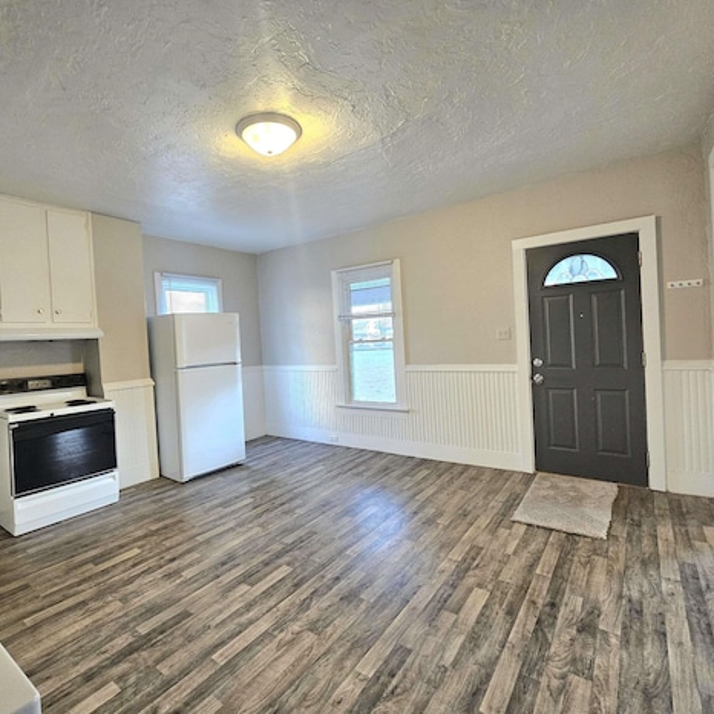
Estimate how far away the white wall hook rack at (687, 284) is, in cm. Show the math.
Edge pixels: (665, 285), (703, 282)
True size: about 27.8 cm
Size in pixels = sqrt((703 - 665)^2 + (285 - 282)^2) = 38 px
Focal length: about 410 px
Distance from the camera = focal length * true size / size in pixels = 410 * 27.8 / 38 = 299.9 cm
